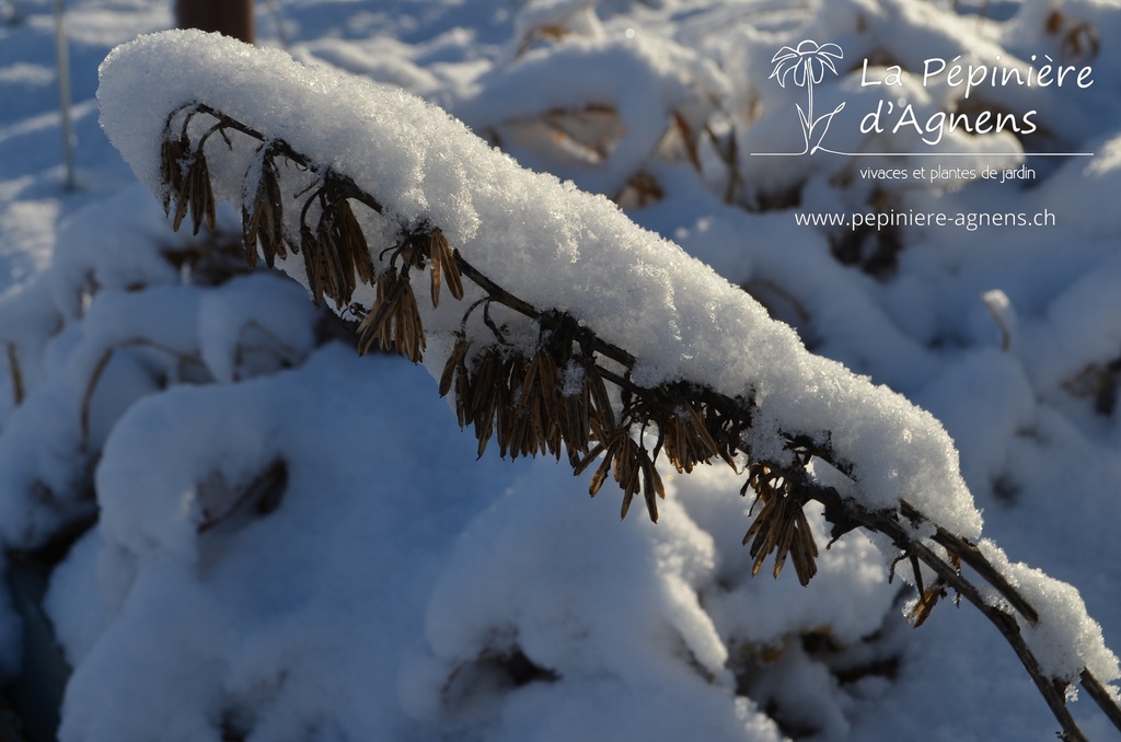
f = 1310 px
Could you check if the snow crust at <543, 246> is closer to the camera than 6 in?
no
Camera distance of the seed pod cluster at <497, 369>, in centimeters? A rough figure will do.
The estimated depth of the seed pod cluster at <497, 369> from the camera is 37 cm.
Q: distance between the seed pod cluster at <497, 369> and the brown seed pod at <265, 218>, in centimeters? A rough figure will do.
As the crow flies, the seed pod cluster at <497, 369> to the brown seed pod at <265, 218> is 8 cm.
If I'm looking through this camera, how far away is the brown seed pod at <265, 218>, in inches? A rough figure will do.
From where the picture was taken, the brown seed pod at <265, 218> is about 14 in away.
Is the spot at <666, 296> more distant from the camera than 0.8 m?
no
